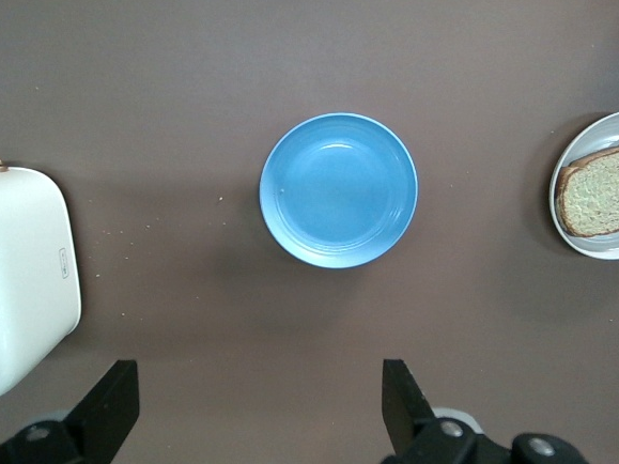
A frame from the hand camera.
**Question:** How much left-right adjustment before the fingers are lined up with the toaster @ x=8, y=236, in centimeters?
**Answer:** 26.7 cm to the left

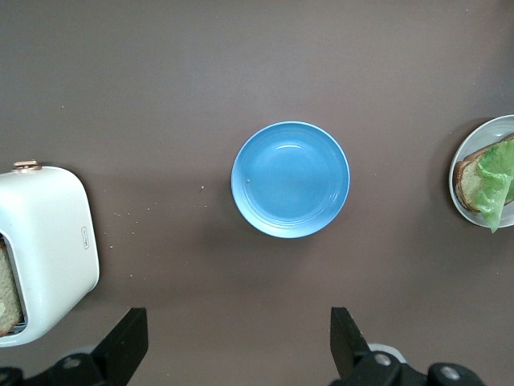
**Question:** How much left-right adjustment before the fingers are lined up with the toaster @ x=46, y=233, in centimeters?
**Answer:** 27.6 cm to the left

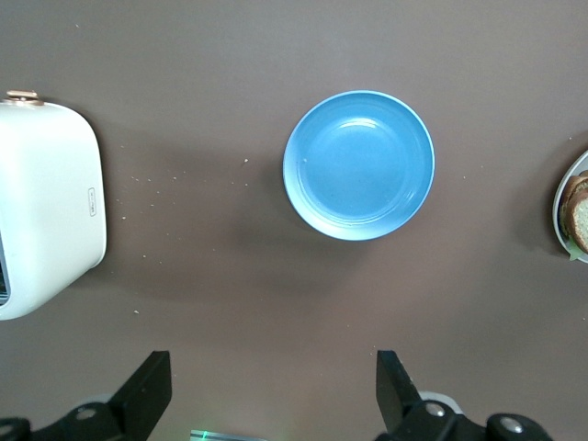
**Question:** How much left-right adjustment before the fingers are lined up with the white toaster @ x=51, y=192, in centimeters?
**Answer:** 25.5 cm to the left

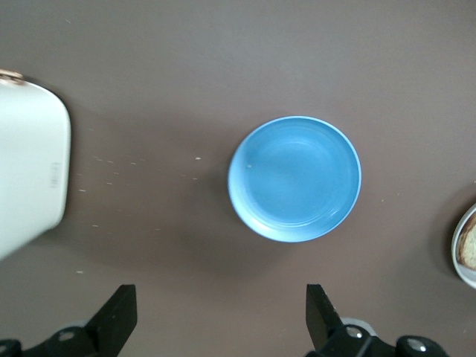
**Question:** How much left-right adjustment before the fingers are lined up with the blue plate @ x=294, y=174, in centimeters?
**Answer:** 9.4 cm to the right

